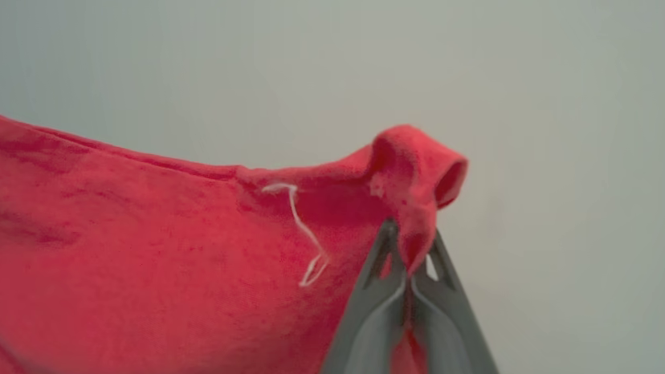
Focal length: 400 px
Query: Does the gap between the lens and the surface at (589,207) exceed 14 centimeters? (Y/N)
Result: Y
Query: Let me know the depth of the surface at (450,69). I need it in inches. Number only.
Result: 13.6
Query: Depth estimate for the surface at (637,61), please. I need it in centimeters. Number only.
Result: 27.5
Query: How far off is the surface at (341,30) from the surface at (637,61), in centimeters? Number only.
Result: 26.1
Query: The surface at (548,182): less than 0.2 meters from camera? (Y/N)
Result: N
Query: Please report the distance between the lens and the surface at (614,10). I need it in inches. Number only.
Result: 10.9
